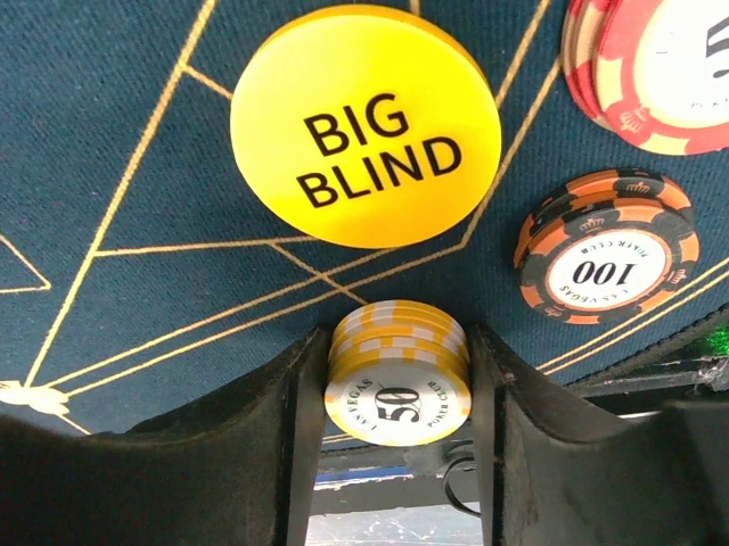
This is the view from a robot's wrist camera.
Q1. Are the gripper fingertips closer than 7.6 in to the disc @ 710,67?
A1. yep

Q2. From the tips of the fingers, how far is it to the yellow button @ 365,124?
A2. 0.076 m, roughly.

